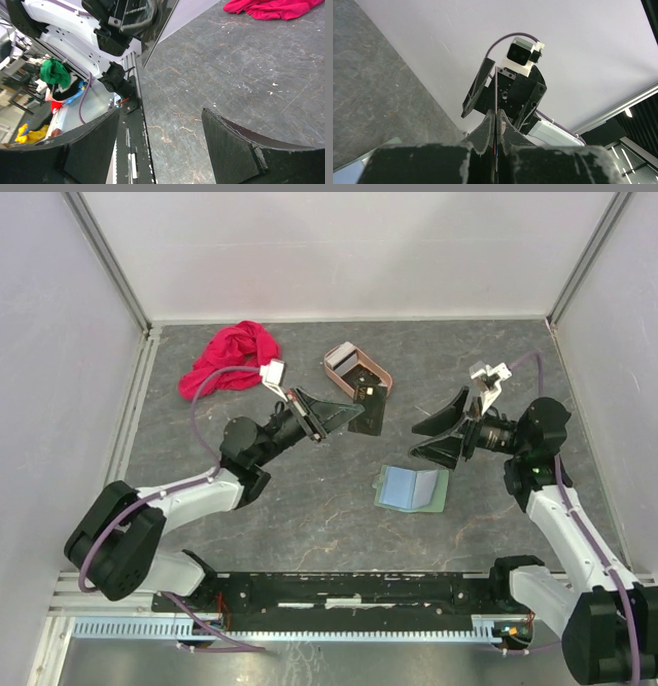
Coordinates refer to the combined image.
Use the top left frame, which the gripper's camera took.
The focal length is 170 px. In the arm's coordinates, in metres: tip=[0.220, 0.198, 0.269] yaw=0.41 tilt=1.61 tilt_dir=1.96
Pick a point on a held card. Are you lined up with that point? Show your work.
Held card: pixel (157, 26)
Going straight down, the gripper lands at: (227, 178)
Error right in the image ≈ 0.013 m (measured in the arm's xy plane; from this camera angle, the point appears left of the landing spot)
Error up in the image ≈ 0.090 m
Image right, in the arm's axes = (cos(yaw), sin(yaw)) = (cos(0.41), sin(0.41)) = (0.917, 0.399)
Image up, in the arm's axes = (-sin(yaw), cos(yaw)) = (-0.399, 0.917)
Move = error right × image right + error up × image up = 0.013 × (0.917, 0.399) + 0.090 × (-0.399, 0.917) = (-0.024, 0.088) m
Target = tip + move = (0.220, 0.198) + (-0.024, 0.088) = (0.196, 0.286) m
Distance to move = √((-0.024)² + 0.088²) = 0.091 m
Lined up (within 0.02 m)? 0.091 ≥ 0.02, so no
